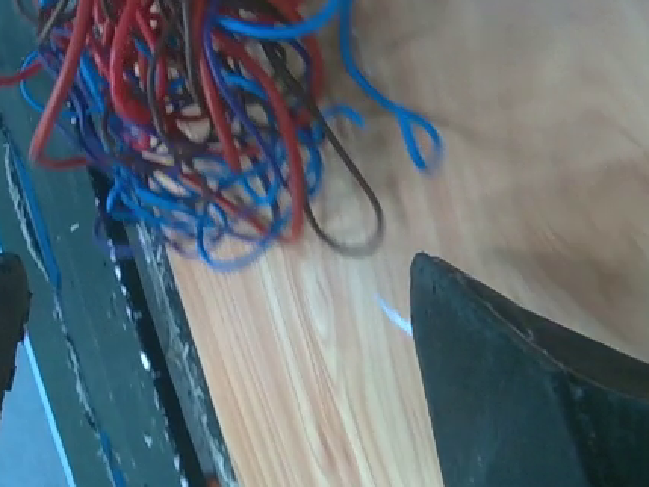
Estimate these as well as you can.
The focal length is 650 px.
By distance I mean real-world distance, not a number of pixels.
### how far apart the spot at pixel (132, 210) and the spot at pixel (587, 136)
approximately 0.184 metres

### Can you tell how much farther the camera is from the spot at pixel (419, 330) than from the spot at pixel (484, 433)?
approximately 0.035 metres

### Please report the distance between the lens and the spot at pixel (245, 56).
approximately 0.153 metres

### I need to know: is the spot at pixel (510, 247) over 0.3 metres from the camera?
nope

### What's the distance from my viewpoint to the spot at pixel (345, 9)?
approximately 0.168 metres

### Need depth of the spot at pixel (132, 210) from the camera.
approximately 0.266 metres

